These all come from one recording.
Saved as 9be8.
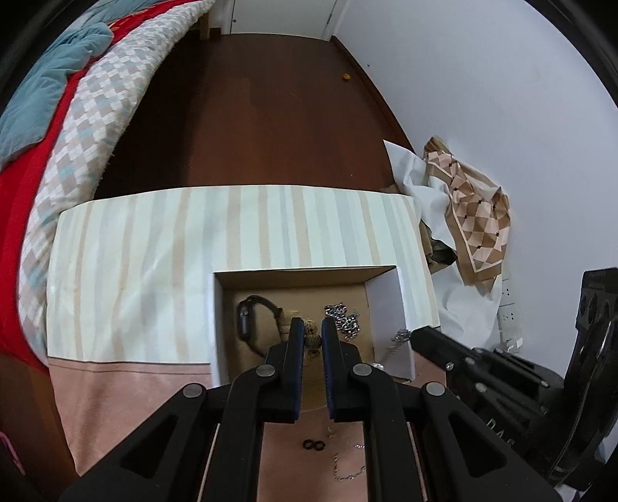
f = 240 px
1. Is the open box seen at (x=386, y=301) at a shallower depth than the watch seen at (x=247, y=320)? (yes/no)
no
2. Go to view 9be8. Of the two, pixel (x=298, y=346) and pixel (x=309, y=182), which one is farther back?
pixel (x=309, y=182)
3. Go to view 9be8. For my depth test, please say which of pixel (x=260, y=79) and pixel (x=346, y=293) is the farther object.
pixel (x=260, y=79)
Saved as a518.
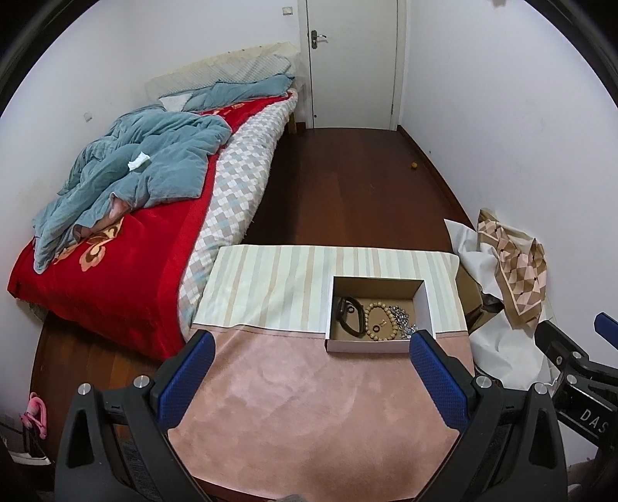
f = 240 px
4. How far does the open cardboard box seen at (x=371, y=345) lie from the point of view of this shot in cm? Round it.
roughly 35 cm
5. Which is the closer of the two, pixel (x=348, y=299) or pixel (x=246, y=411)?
pixel (x=246, y=411)
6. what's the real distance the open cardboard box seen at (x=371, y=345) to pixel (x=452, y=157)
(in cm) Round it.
roughly 143 cm
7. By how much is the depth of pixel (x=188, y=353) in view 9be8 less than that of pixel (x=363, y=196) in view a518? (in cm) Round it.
116 cm
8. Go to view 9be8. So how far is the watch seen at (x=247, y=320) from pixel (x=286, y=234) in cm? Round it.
roughly 12 cm
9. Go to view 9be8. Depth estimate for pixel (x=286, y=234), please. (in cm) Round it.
roughly 28 cm
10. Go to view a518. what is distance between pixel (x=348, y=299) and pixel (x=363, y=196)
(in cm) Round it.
roughly 107 cm
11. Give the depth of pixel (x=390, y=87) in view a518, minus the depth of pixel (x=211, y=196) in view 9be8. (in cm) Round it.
144 cm
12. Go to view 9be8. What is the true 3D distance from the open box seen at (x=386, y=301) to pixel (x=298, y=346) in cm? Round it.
roughly 17 cm
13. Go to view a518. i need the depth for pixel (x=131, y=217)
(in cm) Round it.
roughly 59 cm
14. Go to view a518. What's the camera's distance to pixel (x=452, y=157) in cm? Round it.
roughly 121 cm
